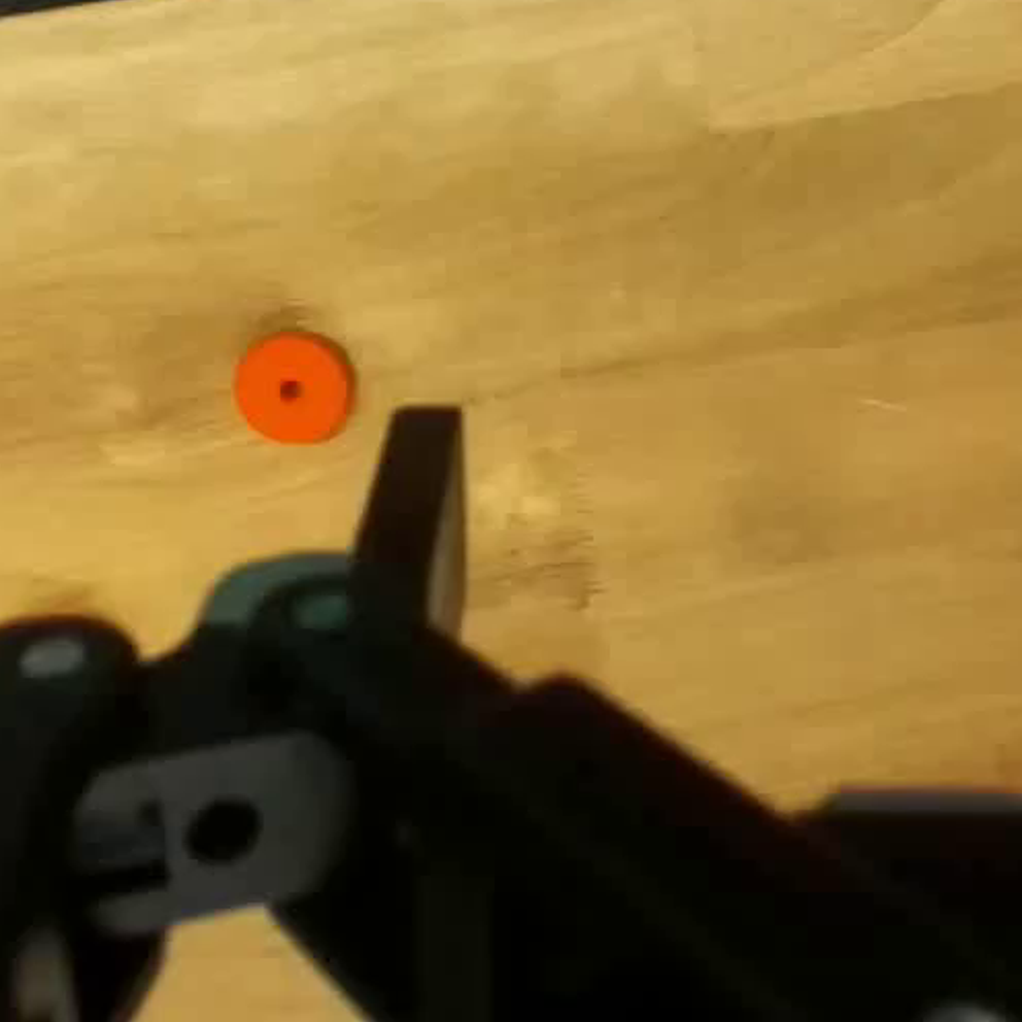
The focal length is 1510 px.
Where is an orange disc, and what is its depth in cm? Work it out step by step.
Position in the image: (297, 382)
Endpoints: (233, 387), (353, 387)
Span in pixels = 353 − 233 = 120 px
True span ≈ 3.9 cm
Depth = focal length × true span ÷ span in pixels = 1510 × 3.9 ÷ 120 = 49.1 cm
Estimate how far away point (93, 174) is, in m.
0.485
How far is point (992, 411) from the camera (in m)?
0.512
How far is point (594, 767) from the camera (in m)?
0.090
